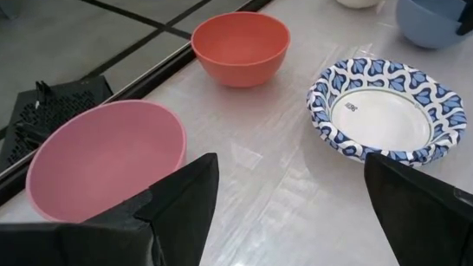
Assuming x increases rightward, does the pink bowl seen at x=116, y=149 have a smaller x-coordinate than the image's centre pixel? Yes.
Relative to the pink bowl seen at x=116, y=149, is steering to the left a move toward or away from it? Toward.
